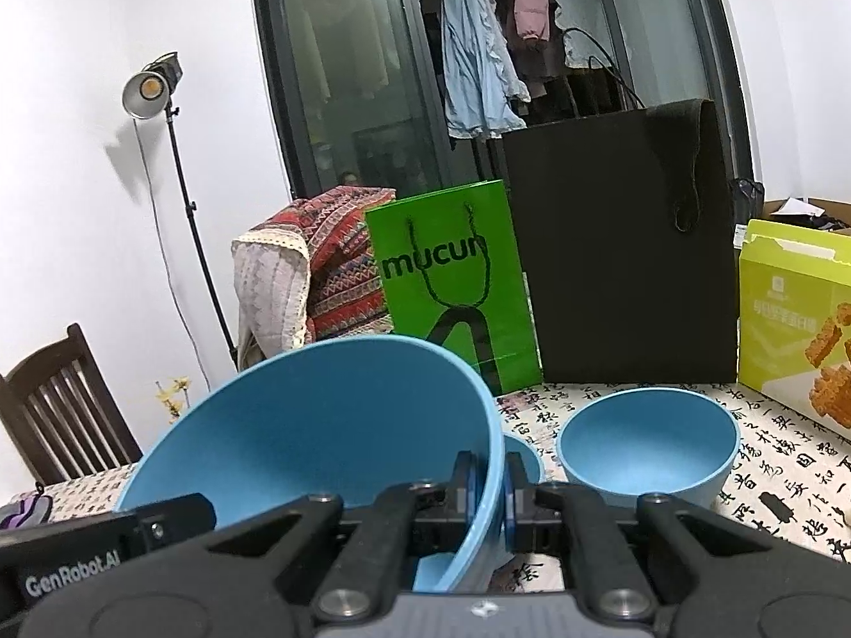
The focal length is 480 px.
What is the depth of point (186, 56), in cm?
138.2
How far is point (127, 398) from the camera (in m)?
1.217
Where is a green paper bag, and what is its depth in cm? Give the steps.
Location: (453, 291)
Edge pixels: (388, 310), (524, 280)
Apparent span = √((524 - 388)² + (310 - 280)²) = 139 px
True span ≈ 17.5 cm
Distance = focal length × true span / apparent span = 480 × 17.5 / 139 = 60.4 cm
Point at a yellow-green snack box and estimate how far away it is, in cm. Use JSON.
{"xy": [824, 324], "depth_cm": 38.6}
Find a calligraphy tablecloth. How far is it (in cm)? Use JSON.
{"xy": [785, 465], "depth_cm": 38.6}
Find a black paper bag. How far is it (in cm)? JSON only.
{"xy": [626, 247], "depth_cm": 53.3}
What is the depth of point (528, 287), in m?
0.615
